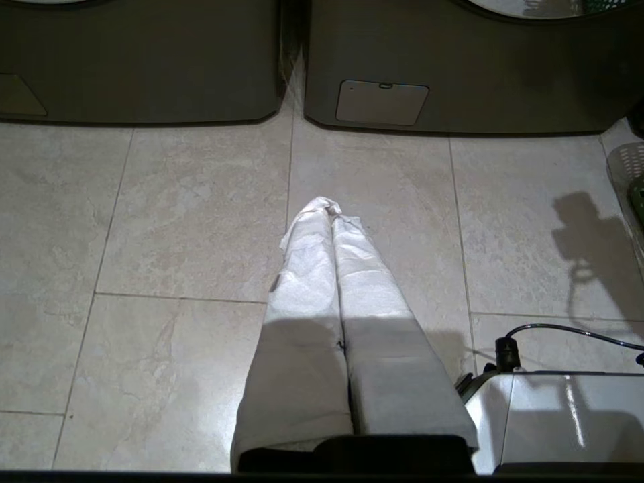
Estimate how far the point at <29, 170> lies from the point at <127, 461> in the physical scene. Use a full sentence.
The point at <127, 461> and the point at <29, 170> sit about 61.0 centimetres from each other.
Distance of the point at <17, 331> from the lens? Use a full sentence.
Along the camera's viewing axis, the point at <17, 331> is 73.0 centimetres out.
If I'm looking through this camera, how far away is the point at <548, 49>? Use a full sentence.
Measured from the camera, the point at <548, 49> is 75.6 centimetres away.
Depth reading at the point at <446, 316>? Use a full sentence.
The distance between the camera and the point at <446, 316> comes out to 79.9 centimetres.
